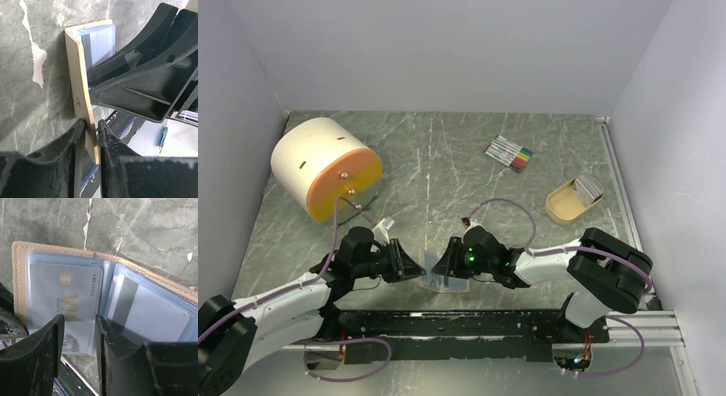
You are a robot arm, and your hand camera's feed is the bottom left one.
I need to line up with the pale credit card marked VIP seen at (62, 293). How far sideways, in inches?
Left: 0.5 inches
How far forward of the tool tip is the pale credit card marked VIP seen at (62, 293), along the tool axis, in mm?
~11 millimeters
